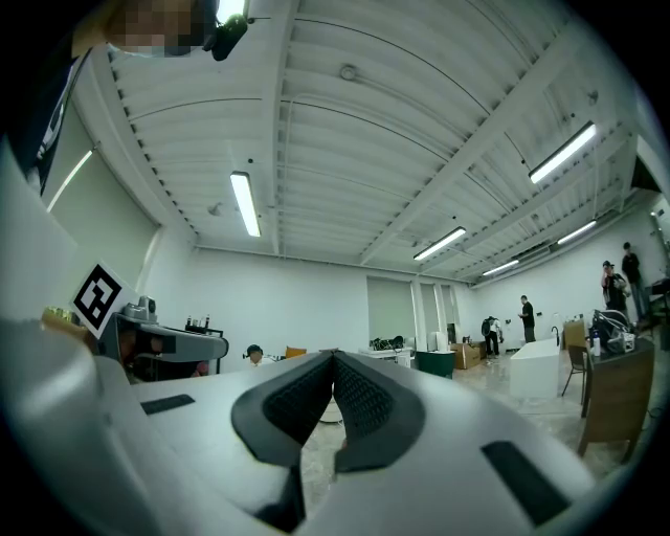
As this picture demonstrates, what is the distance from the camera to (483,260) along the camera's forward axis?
3424 millimetres

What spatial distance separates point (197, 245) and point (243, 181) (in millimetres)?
2479

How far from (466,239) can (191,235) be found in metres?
5.71

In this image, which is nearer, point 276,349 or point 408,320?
point 276,349

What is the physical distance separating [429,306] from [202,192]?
582.7cm

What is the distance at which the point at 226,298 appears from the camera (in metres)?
2.76

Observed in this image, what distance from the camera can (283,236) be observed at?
291.6cm

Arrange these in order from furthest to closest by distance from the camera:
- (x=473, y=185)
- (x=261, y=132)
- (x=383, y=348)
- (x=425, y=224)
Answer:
(x=383, y=348) → (x=425, y=224) → (x=473, y=185) → (x=261, y=132)

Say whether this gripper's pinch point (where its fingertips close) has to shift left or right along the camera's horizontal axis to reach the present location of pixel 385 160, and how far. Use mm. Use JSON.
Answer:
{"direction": "right", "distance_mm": 560}

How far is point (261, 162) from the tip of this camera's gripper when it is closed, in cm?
207.6

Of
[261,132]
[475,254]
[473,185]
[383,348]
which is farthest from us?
[475,254]

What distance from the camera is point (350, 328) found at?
10.645 ft

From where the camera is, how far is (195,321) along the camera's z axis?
2.06 metres

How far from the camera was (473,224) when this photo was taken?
2.33 metres

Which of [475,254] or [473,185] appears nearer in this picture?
[473,185]

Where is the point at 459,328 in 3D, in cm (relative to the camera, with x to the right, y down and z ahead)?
(383.7, 176.5, 404.2)

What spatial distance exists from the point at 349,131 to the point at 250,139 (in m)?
1.00

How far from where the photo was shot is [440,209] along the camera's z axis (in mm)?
2129

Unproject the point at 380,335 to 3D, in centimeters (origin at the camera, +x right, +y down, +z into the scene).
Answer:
(106.5, 152.5, 354.5)

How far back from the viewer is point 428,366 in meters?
2.89

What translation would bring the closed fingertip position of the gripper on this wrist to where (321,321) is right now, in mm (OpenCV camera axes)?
(-275, 973, 3020)

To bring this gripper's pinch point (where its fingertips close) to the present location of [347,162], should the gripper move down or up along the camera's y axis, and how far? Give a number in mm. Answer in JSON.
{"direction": "up", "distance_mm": 1266}

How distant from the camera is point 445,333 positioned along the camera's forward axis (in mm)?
4041

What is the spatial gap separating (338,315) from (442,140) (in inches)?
129.00

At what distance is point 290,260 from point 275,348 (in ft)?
6.02

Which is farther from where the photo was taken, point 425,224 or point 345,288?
point 345,288

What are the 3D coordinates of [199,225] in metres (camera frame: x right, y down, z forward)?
(-2.623, -0.886, 2.426)
